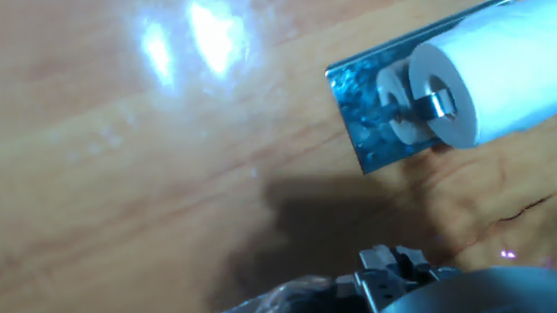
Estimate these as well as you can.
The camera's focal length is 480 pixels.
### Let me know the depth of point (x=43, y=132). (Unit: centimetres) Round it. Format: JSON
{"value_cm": 40}

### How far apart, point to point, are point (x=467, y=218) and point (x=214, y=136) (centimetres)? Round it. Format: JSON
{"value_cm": 24}

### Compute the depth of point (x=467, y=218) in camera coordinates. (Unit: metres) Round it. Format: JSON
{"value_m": 0.44}

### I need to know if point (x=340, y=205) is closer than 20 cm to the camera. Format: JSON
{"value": false}

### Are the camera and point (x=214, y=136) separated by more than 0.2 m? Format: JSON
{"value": true}

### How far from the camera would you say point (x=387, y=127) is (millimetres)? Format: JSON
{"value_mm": 418}

